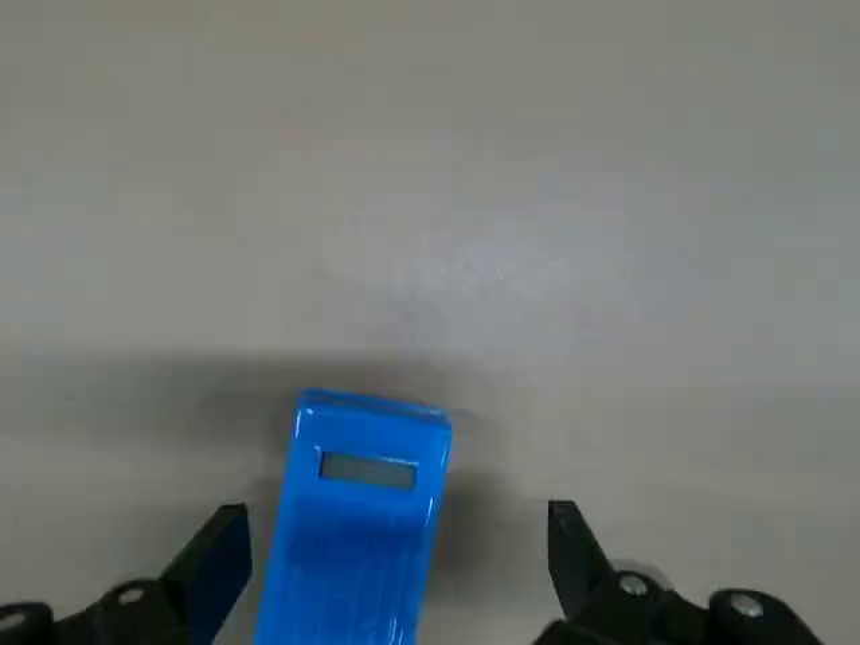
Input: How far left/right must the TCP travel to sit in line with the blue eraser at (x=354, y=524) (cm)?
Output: left: 1.7
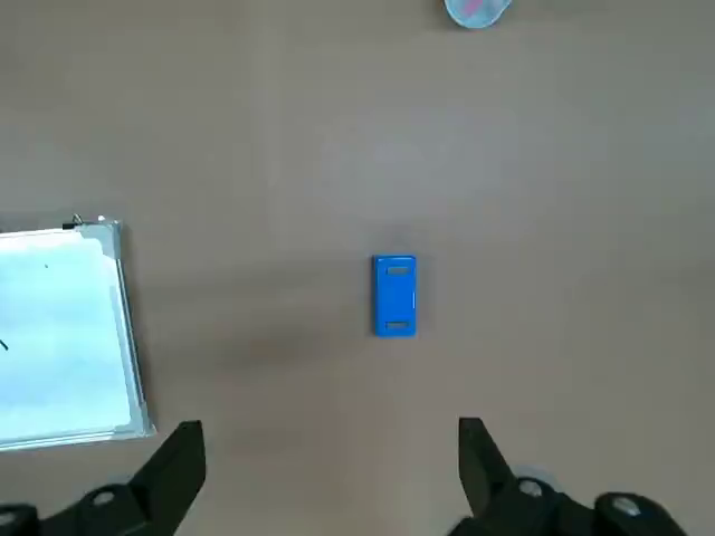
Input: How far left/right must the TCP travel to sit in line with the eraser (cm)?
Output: right: 5.3
